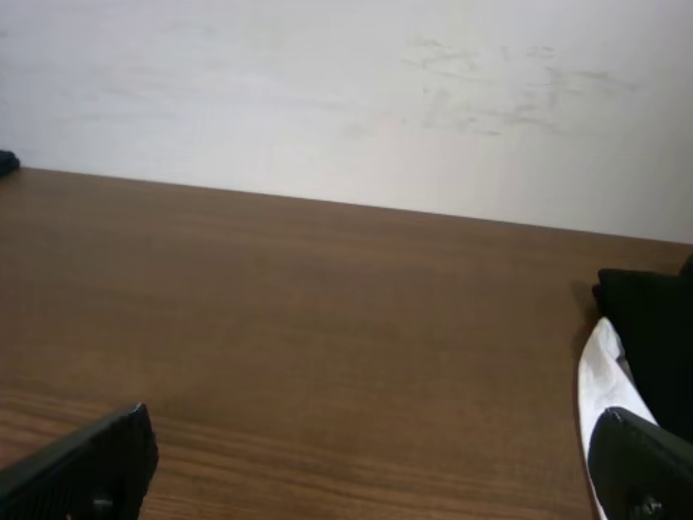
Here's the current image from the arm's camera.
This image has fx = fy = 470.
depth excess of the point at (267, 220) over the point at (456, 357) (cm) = 20
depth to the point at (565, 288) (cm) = 47
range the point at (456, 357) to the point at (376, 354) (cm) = 7
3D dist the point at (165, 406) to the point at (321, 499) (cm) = 13
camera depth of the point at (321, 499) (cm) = 27
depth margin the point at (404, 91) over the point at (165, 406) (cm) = 23
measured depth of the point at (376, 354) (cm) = 37
